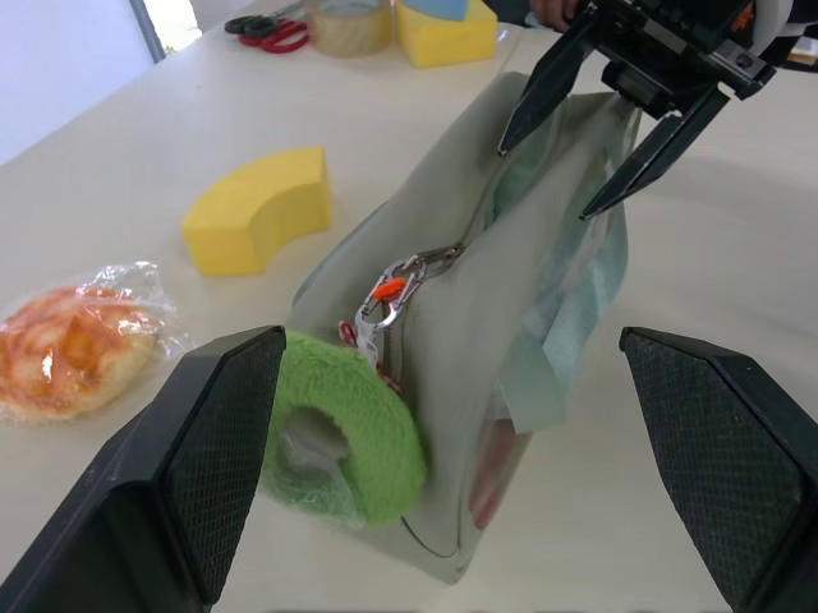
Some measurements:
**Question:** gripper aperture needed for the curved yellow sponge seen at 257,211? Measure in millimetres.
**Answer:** Maybe 67 millimetres.

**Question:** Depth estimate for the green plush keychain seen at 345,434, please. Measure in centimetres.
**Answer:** That's 13.6 centimetres.

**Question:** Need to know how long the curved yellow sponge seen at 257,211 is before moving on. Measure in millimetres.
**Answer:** About 117 millimetres.

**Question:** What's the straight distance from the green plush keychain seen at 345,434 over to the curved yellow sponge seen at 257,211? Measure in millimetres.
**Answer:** Approximately 259 millimetres.

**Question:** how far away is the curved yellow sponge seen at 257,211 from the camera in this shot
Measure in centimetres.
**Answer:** That's 35.5 centimetres.

